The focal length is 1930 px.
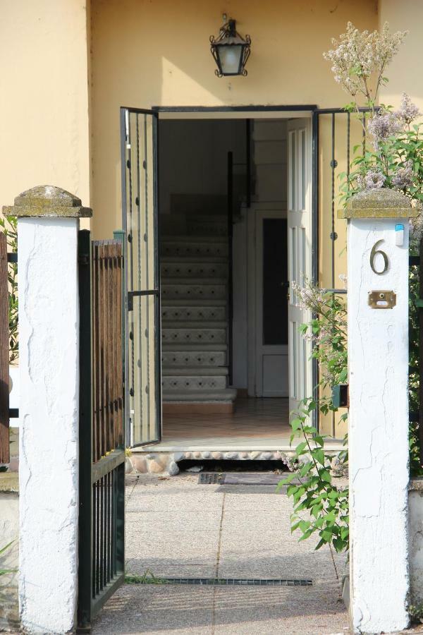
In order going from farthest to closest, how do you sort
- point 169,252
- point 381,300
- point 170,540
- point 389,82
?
point 169,252
point 389,82
point 170,540
point 381,300

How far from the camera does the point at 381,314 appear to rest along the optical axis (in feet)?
27.9

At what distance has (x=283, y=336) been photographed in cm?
2248

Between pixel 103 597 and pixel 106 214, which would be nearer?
pixel 103 597

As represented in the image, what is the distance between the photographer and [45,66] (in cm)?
1541

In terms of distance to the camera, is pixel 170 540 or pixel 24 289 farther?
pixel 170 540

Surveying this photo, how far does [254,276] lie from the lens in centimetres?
2267

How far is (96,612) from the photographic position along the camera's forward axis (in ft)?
29.4

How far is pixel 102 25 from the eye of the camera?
51.7ft

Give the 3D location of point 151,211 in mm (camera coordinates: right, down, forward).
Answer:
(-488, -869, 15836)

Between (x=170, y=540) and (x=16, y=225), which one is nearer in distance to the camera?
(x=16, y=225)

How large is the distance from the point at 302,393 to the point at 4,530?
315 inches

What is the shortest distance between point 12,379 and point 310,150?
7.17 metres

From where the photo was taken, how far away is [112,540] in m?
9.78

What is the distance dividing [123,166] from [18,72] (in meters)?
1.14

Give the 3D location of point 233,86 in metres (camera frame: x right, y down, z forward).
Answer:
(0.18, -1.88, 15.72)

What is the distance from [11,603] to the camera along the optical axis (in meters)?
8.74

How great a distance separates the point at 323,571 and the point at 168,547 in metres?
1.27

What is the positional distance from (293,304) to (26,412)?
7.54 metres

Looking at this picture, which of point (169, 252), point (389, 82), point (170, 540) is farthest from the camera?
point (169, 252)

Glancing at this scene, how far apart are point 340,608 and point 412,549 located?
80 cm

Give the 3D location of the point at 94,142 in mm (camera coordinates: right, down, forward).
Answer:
(-962, -1435, 15844)

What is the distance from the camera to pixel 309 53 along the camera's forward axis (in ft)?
51.6
